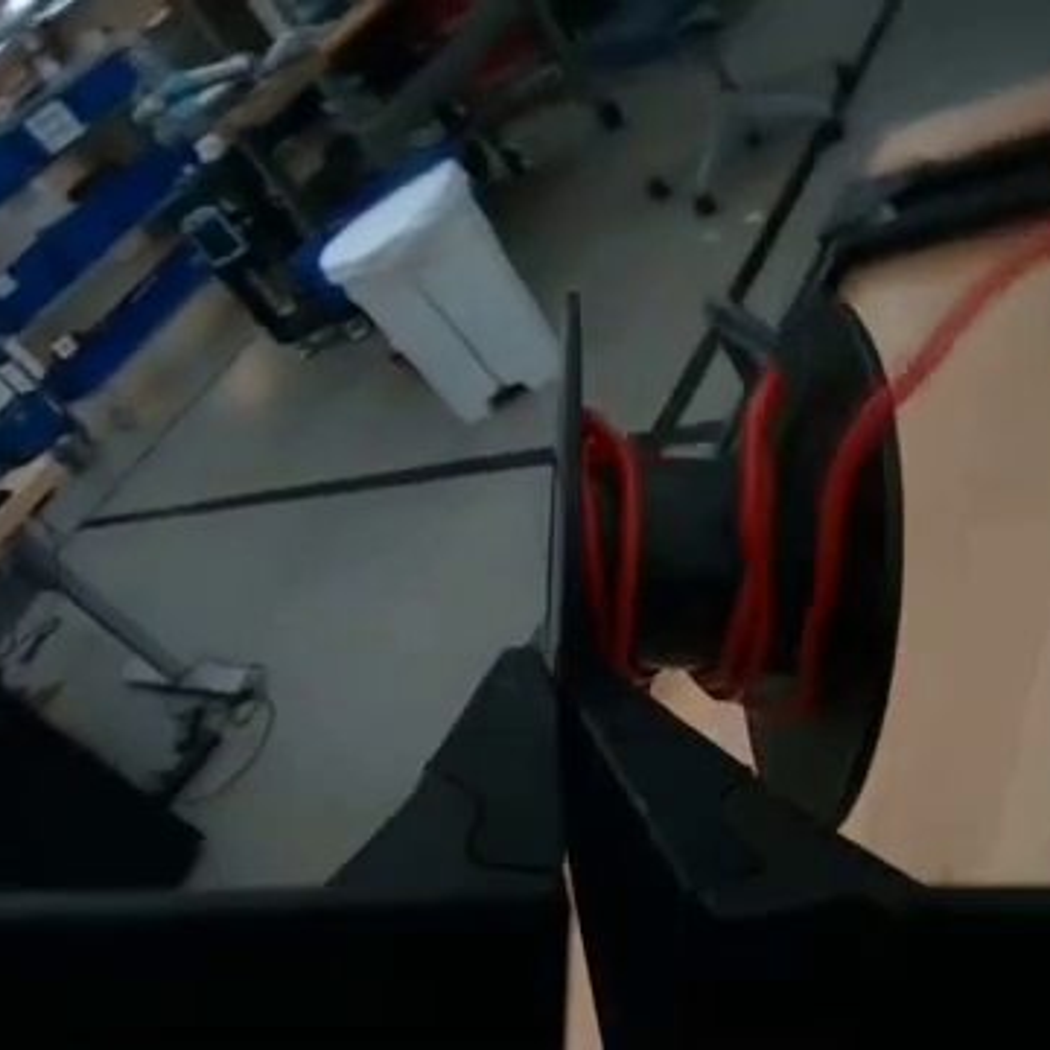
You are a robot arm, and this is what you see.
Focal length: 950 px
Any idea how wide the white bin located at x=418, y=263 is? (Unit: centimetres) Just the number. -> 37.4
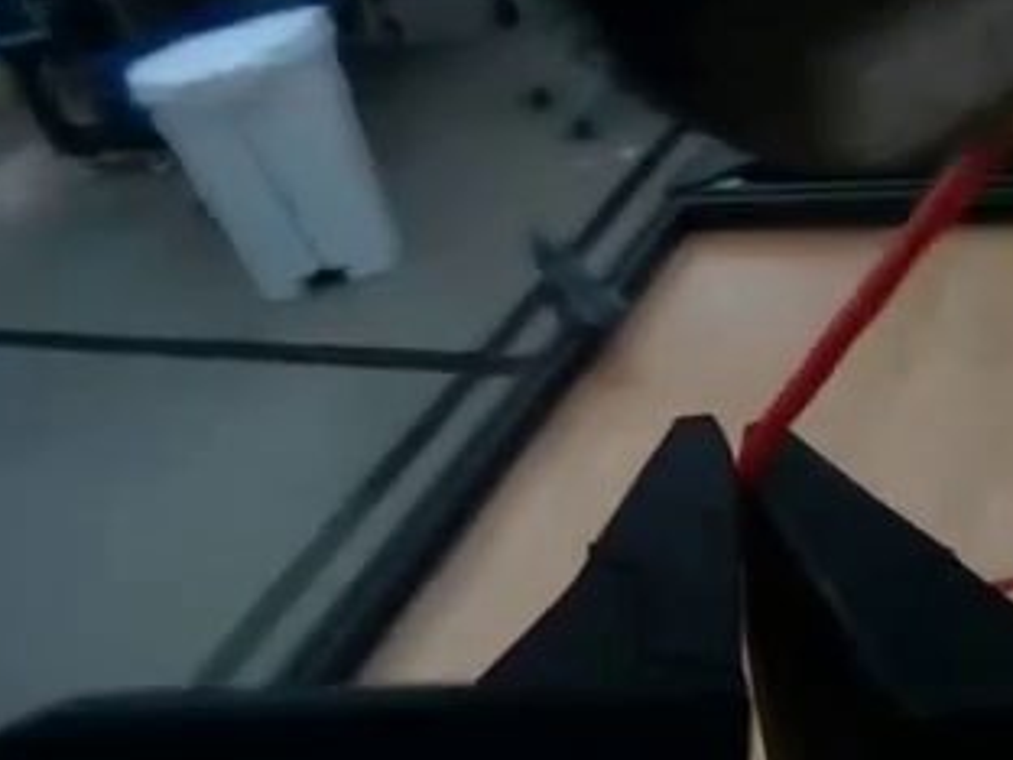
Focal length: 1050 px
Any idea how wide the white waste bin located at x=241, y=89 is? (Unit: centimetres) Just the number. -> 39.6
